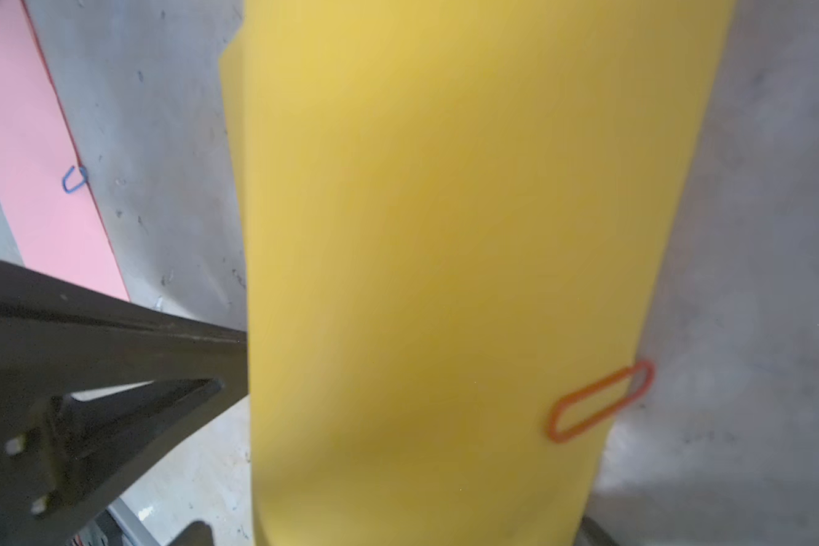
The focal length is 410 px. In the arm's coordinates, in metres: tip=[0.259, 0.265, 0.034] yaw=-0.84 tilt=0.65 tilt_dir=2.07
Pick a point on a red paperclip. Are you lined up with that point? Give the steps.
Red paperclip: pixel (631, 371)
Spot straight below the gripper: (445, 469)
Error right in the picture ~ 0.038 m
Error up in the picture ~ 0.041 m
Picture right, in the arm's axes = (cos(yaw), sin(yaw)) = (cos(-0.84), sin(-0.84)) = (0.667, -0.745)
Picture up, in the arm's axes = (-sin(yaw), cos(yaw)) = (0.745, 0.667)
Move = error right * picture right + error up * picture up = 0.038 * (0.667, -0.745) + 0.041 * (0.745, 0.667) = (0.056, -0.001) m
Goal = tip + move = (0.259, 0.265) + (0.056, -0.001) = (0.315, 0.264) m
Distance to move = sqrt(0.056**2 + (-0.001)**2) = 0.056 m
Lined up (within 0.02 m)? 0.056 >= 0.02, so no
